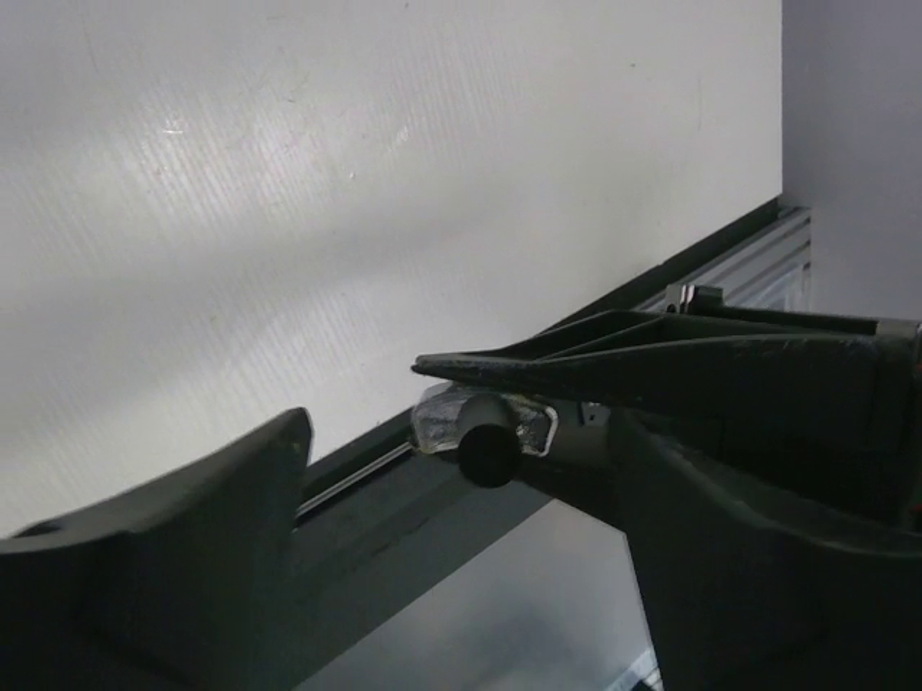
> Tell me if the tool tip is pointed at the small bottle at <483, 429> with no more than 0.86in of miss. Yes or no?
yes
